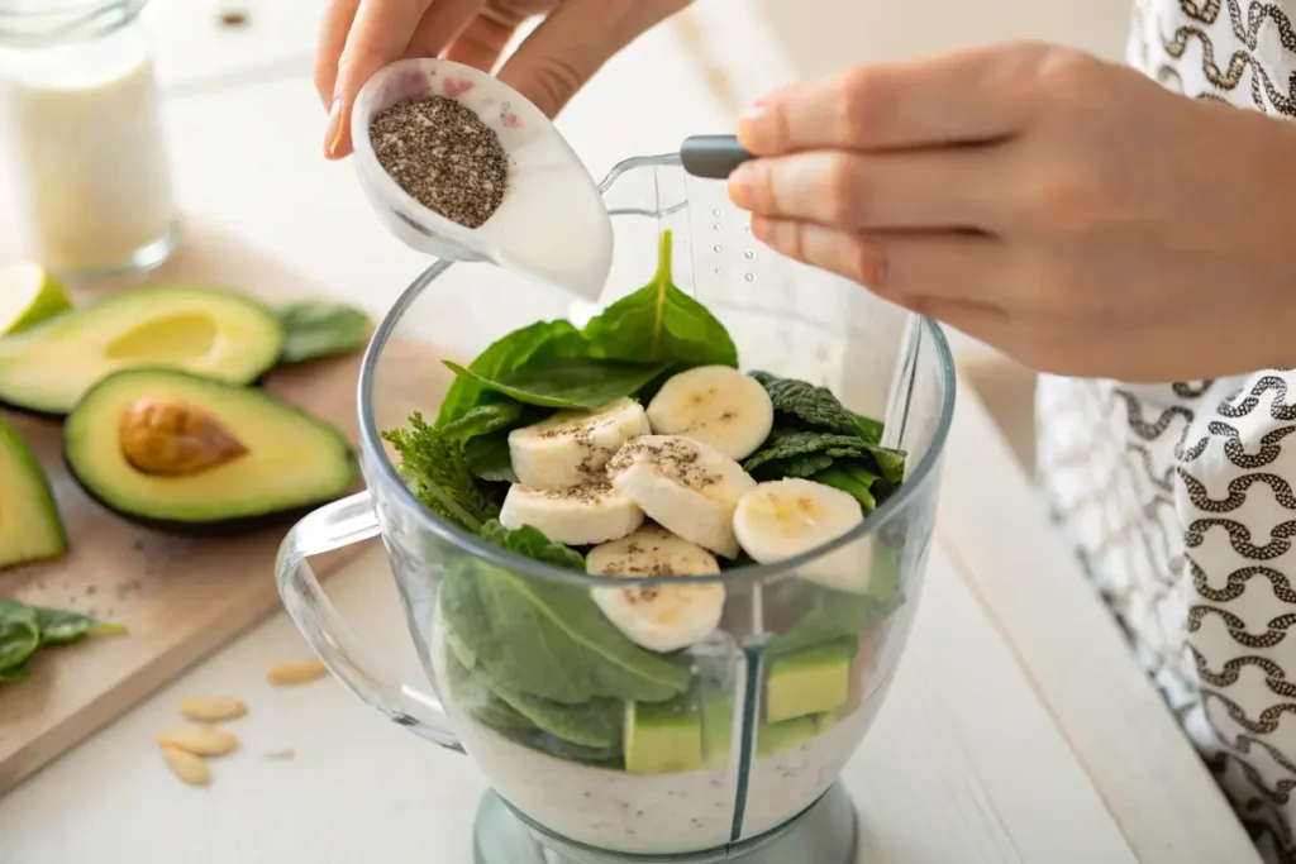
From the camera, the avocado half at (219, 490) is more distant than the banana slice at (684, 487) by 16.4 cm.
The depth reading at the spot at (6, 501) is 76.2 cm.
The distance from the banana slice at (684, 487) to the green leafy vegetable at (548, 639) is 6.4 cm.
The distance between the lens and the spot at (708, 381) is 64.3 cm.
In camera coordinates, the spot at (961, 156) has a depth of 53.8 cm.
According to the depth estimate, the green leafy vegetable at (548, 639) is 55.8 cm from the camera.
